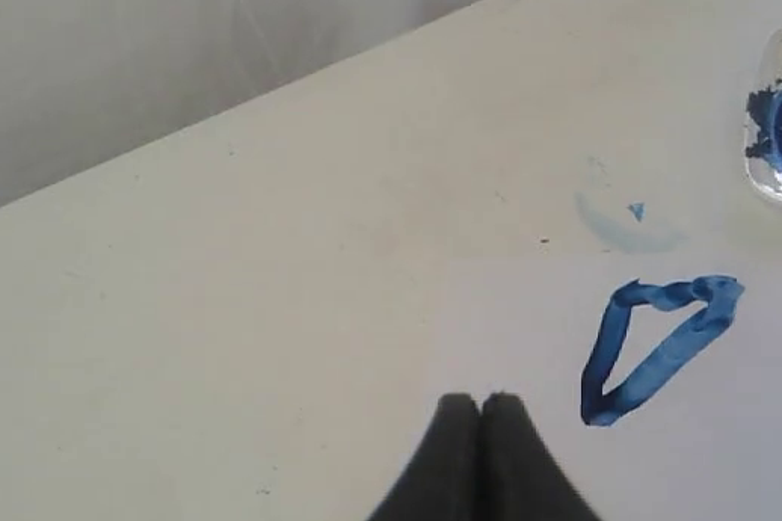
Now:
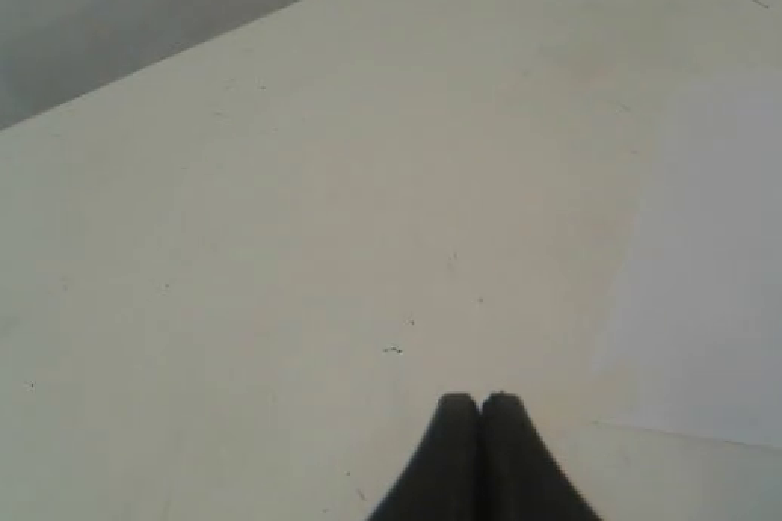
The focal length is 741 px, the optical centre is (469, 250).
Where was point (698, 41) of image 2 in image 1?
[460, 227]
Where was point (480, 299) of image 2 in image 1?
[324, 446]
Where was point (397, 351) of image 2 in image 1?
[267, 492]
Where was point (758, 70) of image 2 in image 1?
[499, 255]
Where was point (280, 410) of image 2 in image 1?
out of view
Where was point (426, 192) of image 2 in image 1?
[272, 355]
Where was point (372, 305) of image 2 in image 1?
[242, 456]
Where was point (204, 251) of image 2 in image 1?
[85, 414]
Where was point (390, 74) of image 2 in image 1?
[227, 240]
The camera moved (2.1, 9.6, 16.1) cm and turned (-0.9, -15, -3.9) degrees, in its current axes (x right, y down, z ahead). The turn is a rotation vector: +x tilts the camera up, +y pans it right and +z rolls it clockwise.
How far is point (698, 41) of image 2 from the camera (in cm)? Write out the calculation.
Same point in image 1: (460, 227)
Lens distortion: small
With the camera's turn undone = (460, 227) rotated by (0.9, 15, 3.9) degrees = (660, 221)
Disparity in y = 221 - 41 = 180 px
Pixels from centre = 221 - 250 = -29 px
Depth = (focal length * move down - pixels from centre * move ahead) / disparity = (741 * 9.6 - (-29) * 16.1) / 180 = (7113.6 - (-466.9)) / 180 = 7580.5 / 180 = 42.1 cm
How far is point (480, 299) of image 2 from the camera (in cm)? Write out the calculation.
Same point in image 1: (324, 446)
Lens distortion: small
With the camera's turn undone = (324, 446) rotated by (0.9, 15, 3.9) degrees = (508, 427)
Disparity in y = 427 - 299 = 128 px
Pixels from centre = 427 - 250 = 177 px
Depth = (focal length * move down - pixels from centre * move ahead) / disparity = (741 * 9.6 - 177 * 16.1) / 128 = (7113.6 - 2849.7) / 128 = 4263.9 / 128 = 33.3 cm
